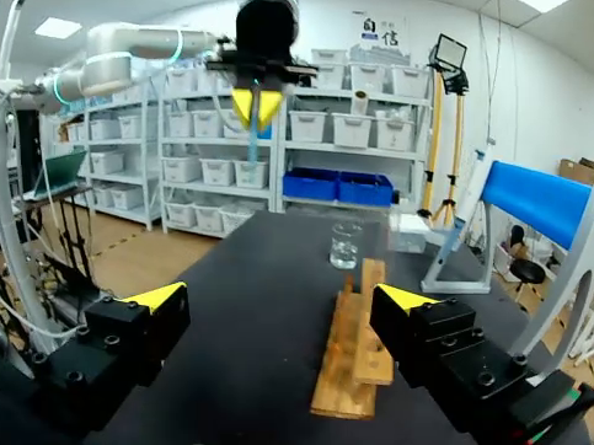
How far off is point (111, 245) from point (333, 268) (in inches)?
93.59

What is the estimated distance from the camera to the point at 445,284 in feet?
1.500

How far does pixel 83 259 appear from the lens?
3.670 feet

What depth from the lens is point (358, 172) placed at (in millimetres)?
2407

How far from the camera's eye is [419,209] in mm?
1812

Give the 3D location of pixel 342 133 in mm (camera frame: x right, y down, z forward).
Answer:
(333, -633, 1767)

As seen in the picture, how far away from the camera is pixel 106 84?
1.360ft

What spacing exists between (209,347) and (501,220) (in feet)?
9.895

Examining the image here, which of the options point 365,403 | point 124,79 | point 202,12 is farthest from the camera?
point 202,12

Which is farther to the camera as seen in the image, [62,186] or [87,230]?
[87,230]

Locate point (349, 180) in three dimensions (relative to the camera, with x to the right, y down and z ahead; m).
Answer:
(0.472, -0.372, 2.257)

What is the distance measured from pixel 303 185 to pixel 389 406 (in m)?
1.806

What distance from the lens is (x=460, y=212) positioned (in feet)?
1.218

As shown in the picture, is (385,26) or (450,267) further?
(385,26)

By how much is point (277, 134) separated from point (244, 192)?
57.0 centimetres

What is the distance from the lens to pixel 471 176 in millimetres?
354

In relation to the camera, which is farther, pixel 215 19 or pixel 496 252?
pixel 215 19

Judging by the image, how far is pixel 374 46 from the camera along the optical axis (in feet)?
6.481

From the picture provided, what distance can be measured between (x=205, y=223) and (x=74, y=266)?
1284 mm

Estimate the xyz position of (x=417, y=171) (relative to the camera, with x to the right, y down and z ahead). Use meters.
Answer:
(1.136, -0.454, 2.217)

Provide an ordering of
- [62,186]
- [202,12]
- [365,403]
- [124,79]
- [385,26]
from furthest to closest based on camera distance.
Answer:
[202,12], [385,26], [62,186], [124,79], [365,403]

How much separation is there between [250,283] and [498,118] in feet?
9.424

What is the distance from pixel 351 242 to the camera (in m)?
0.535
